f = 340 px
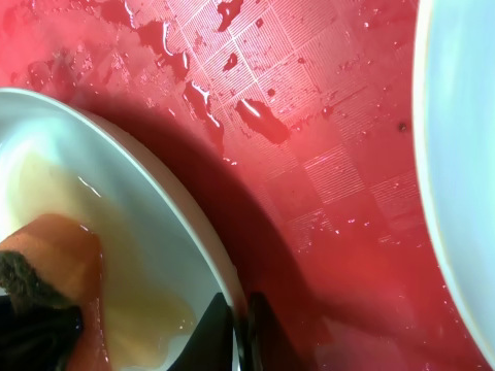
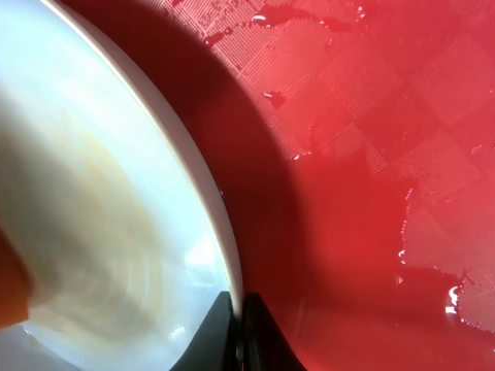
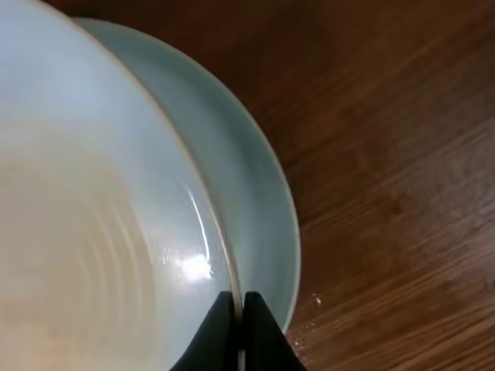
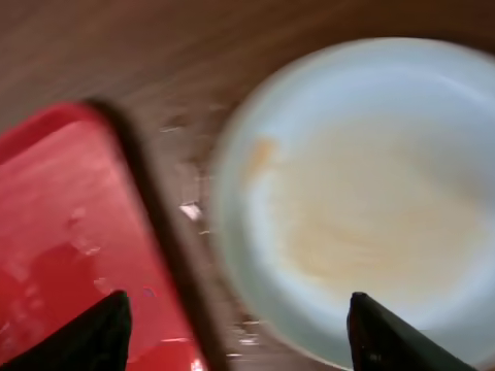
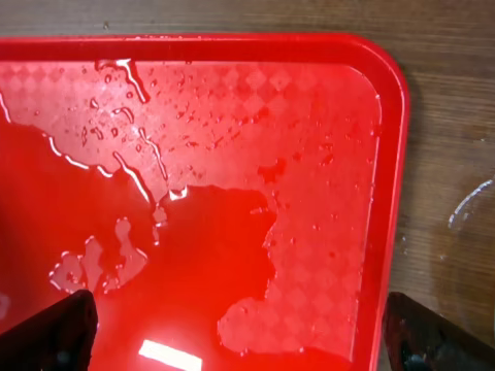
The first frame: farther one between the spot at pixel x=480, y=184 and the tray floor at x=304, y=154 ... tray floor at x=304, y=154
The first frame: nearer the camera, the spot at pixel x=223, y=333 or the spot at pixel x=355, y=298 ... spot at pixel x=223, y=333
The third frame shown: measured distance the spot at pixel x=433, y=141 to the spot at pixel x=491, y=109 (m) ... 0.03
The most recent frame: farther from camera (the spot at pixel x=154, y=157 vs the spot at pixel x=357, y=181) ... spot at pixel x=154, y=157
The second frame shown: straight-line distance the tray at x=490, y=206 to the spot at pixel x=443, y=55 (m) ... 0.03
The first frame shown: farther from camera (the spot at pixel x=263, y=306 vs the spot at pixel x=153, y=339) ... spot at pixel x=153, y=339
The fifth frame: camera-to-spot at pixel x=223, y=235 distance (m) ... 0.24
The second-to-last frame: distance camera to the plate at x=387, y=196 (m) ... 0.20
